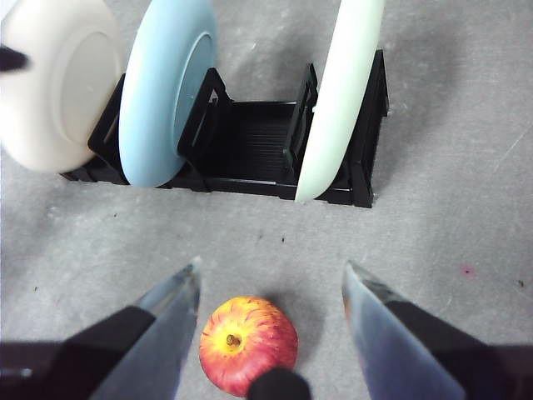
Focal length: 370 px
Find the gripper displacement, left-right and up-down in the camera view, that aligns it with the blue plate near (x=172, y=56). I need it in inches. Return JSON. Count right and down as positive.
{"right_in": -3.0, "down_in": -2.8}

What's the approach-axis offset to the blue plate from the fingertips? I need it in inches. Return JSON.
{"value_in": 7.6}

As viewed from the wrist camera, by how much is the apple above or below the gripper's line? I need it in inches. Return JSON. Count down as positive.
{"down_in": 4.6}

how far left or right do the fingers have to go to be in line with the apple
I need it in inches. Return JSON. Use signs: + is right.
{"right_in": -0.7}

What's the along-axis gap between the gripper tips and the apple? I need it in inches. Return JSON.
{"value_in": 3.8}

